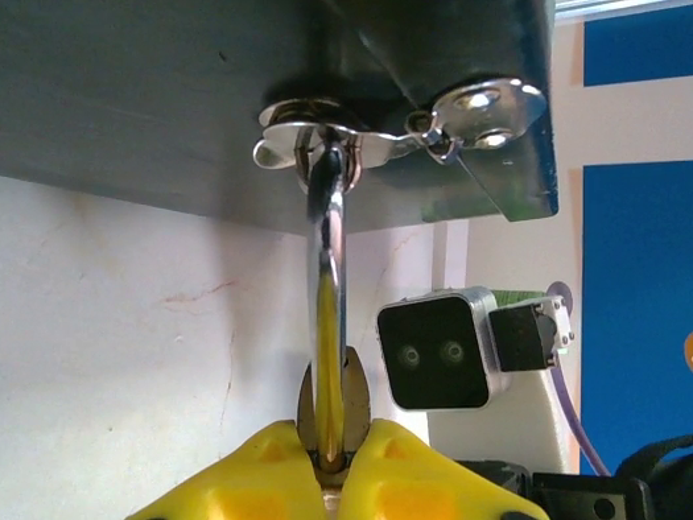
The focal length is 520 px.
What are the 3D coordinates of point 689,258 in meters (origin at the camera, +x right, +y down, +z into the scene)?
(0.390, -0.002, 0.601)

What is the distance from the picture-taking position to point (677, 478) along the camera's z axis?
7.97 inches

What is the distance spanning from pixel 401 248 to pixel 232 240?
0.20 m

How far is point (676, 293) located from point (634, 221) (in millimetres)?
96

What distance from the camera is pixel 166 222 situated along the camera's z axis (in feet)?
0.48

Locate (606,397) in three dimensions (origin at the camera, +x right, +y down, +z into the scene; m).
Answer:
(0.293, 0.156, 0.592)

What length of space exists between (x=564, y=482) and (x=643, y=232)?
1.787 ft

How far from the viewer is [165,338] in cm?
14.7

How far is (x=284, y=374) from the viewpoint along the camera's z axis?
211mm

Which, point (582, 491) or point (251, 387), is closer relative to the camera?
point (582, 491)

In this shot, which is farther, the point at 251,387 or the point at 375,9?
the point at 251,387

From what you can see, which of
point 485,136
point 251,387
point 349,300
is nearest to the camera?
point 485,136

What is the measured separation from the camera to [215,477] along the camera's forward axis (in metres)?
0.07

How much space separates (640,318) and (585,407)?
119 millimetres

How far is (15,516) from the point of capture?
10.5 centimetres

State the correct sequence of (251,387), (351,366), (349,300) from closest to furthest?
(351,366)
(251,387)
(349,300)

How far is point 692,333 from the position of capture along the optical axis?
58.1 centimetres

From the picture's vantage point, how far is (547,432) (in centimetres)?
18.6

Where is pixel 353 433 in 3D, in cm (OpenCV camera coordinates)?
(0.1, 2.8, 8.4)

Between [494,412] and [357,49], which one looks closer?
[357,49]

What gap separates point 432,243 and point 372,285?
0.505 ft

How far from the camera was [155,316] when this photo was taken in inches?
5.63

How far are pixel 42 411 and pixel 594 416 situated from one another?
60.9cm
